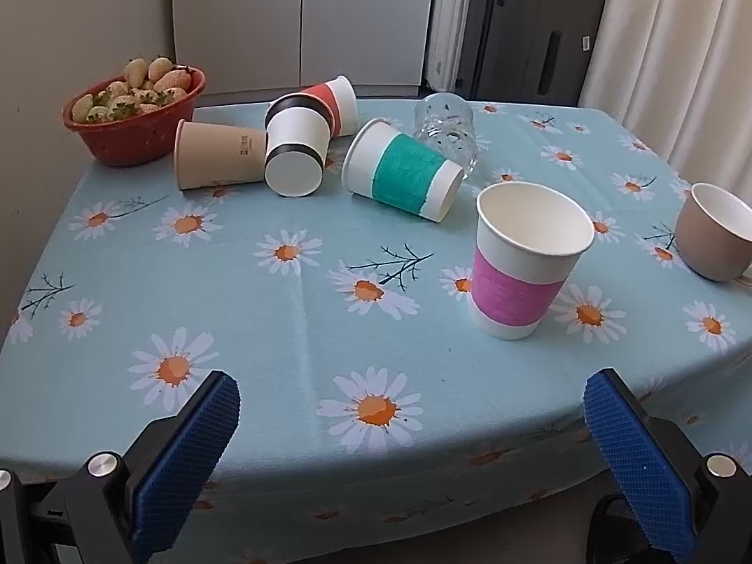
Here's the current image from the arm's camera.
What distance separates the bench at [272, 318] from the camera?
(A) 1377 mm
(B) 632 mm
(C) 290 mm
C
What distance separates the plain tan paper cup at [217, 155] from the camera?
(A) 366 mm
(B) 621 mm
A
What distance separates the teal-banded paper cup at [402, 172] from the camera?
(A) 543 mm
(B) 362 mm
B
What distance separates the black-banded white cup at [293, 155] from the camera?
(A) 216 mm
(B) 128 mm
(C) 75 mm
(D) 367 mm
D
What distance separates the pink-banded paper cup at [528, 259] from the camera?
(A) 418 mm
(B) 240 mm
B
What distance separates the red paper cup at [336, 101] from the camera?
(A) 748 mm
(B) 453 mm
B
